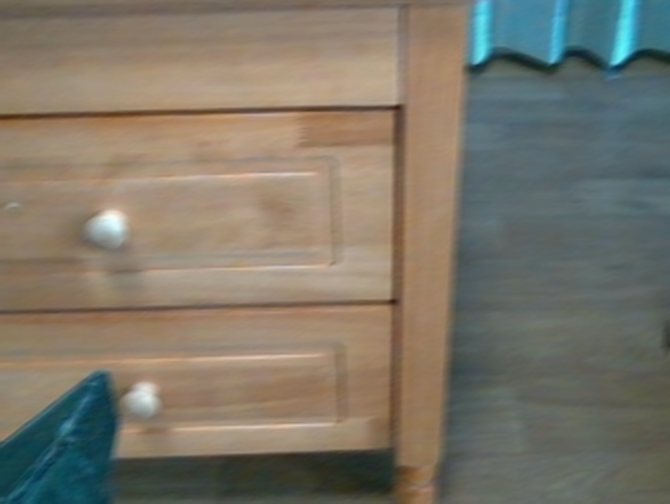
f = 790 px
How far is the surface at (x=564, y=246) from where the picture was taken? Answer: Roughly 1.050 meters
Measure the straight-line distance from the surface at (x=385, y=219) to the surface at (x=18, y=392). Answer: Roughly 0.307 meters
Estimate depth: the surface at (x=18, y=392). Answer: Roughly 0.594 meters
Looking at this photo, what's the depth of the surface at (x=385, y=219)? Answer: Roughly 0.510 meters
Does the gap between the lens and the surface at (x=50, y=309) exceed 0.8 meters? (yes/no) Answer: No
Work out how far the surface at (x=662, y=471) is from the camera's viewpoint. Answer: Roughly 0.736 meters
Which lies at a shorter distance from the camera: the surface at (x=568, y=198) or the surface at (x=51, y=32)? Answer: The surface at (x=51, y=32)
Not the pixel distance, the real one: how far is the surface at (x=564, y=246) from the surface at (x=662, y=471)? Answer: Roughly 0.380 meters
